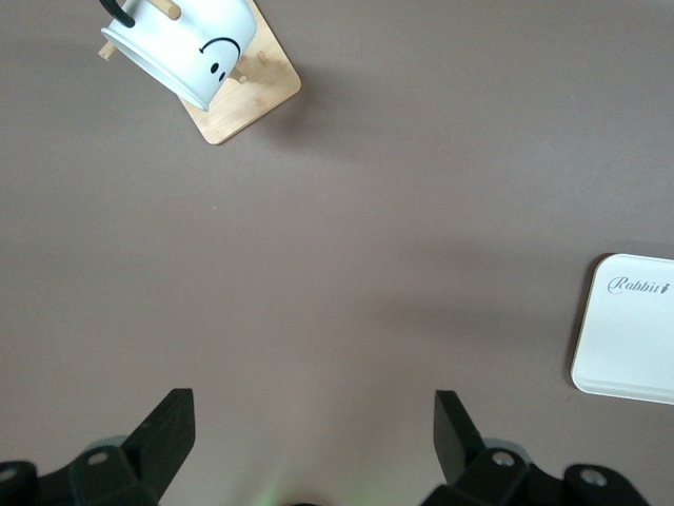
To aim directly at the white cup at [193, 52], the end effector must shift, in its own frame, up.
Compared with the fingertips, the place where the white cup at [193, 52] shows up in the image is higher.
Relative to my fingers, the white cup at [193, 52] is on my left.
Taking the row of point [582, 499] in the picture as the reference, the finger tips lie above it.
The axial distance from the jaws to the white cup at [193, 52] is 0.162 metres.
